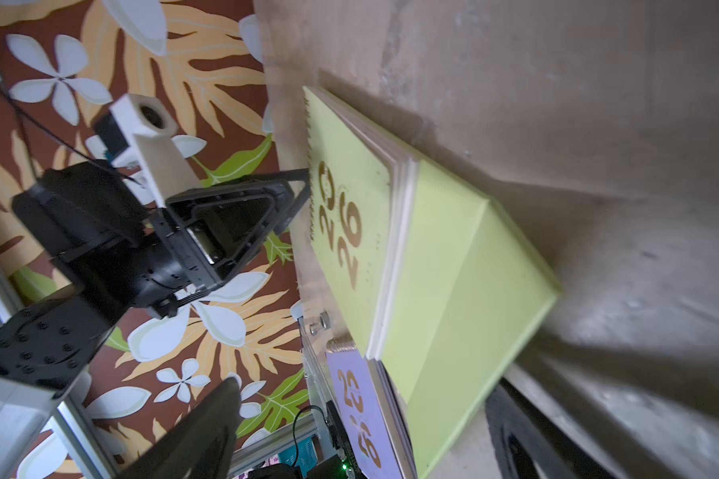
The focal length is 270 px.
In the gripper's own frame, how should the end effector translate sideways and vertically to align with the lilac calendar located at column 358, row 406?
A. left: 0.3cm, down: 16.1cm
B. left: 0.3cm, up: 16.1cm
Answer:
A. left: 0.3cm, down: 16.1cm
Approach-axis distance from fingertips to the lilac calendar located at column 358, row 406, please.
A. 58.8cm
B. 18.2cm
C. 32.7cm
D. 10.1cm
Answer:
D. 10.1cm
